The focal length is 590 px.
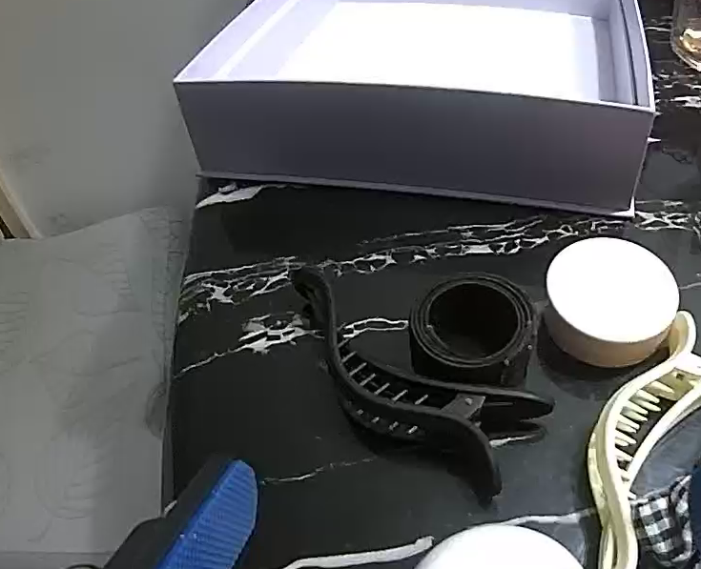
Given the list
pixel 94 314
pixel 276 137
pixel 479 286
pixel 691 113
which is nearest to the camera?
pixel 479 286

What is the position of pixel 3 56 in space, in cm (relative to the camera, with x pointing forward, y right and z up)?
(61.9, -46.3, 28.3)

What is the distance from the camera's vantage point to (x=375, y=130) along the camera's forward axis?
25.2 cm

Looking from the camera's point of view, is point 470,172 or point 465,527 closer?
point 465,527

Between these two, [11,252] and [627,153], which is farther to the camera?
[11,252]

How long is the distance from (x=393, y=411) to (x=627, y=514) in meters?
0.079

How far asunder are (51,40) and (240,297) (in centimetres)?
57.9

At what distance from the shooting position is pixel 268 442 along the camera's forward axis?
0.206 meters

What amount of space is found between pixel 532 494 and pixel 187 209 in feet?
2.407

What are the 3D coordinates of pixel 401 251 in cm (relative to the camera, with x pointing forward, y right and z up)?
(25.5, 2.2, 1.5)

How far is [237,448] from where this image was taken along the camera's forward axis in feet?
0.676

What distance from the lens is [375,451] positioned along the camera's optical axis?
19.7 centimetres

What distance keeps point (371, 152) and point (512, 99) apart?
0.232ft

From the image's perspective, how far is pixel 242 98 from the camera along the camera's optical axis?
10.29 inches

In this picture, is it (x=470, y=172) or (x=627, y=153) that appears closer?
(x=627, y=153)

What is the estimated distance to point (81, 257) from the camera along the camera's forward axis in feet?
2.385

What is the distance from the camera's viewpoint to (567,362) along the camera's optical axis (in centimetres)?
20.6

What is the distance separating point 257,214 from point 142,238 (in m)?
0.503

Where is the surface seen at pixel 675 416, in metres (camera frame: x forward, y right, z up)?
(0.164, 0.103, -0.043)

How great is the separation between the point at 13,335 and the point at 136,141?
29.7cm

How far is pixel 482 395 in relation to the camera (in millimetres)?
182

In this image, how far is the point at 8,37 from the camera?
23.68 inches

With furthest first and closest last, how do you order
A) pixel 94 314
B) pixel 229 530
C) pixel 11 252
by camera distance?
pixel 11 252 → pixel 94 314 → pixel 229 530
